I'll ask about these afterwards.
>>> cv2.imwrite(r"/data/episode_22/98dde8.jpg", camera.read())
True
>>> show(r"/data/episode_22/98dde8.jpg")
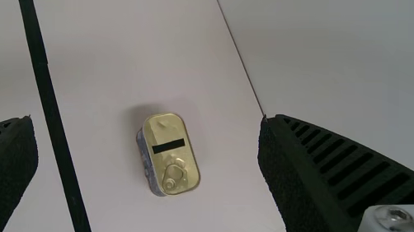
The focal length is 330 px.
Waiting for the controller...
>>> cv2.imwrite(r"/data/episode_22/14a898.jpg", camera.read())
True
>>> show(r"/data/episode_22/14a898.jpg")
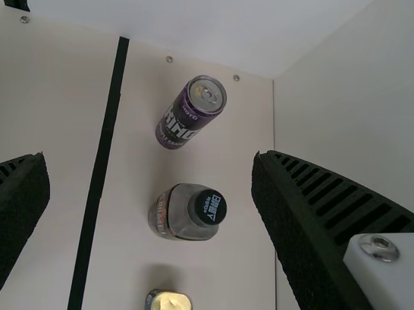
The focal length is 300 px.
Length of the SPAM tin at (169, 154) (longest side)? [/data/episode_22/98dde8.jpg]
My estimate is 10 cm.
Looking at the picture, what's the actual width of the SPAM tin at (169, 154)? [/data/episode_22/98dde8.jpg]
Around 6 cm across.
